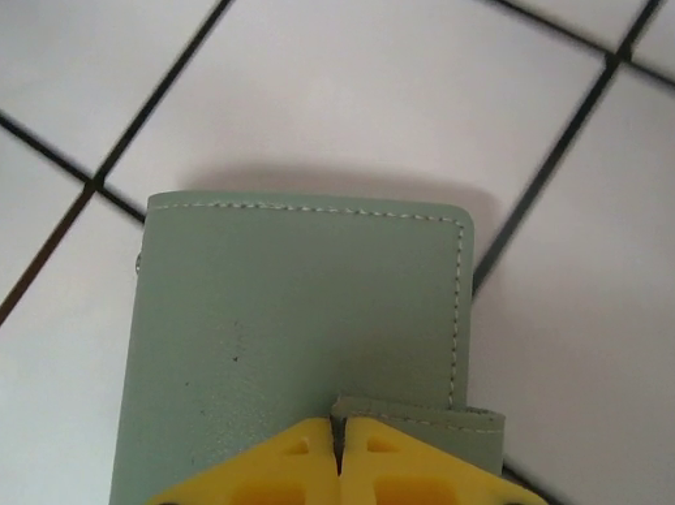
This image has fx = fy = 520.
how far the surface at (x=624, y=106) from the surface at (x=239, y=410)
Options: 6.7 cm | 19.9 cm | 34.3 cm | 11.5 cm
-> 11.5 cm
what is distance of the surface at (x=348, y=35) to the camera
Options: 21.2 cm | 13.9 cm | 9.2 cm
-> 13.9 cm
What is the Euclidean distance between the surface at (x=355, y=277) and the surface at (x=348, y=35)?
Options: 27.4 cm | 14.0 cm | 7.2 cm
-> 7.2 cm
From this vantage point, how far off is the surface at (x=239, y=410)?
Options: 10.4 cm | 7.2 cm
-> 10.4 cm
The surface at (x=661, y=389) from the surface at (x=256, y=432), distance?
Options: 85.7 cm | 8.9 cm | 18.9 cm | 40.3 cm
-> 8.9 cm
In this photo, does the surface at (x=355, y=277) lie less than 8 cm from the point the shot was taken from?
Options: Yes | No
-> No
